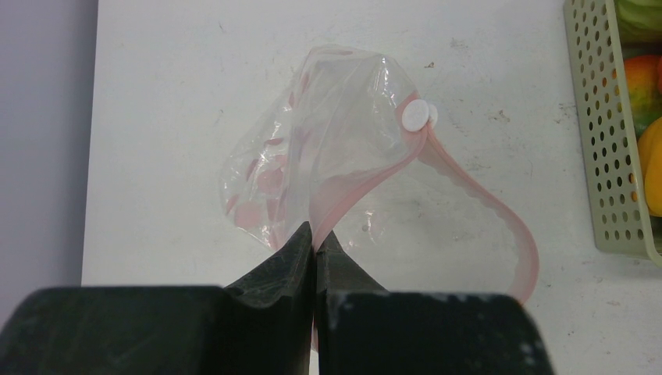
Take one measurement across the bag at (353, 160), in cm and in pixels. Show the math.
Real span ≈ 30.9 cm
Opposite edges: (255, 126), (518, 218)
Span in the image = √((518 - 255)² + (218 - 126)²) = 279 px
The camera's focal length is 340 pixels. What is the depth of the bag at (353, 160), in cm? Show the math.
Depth = focal length × real span / span in the image = 340 × 30.9 / 279 = 37.7 cm
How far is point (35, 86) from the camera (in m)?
0.41
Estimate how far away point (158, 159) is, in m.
0.43
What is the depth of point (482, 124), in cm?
36.2
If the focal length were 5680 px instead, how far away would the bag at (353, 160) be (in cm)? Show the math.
Depth = focal length × real span / span in the image = 5680 × 30.9 / 279 = 629.1 cm
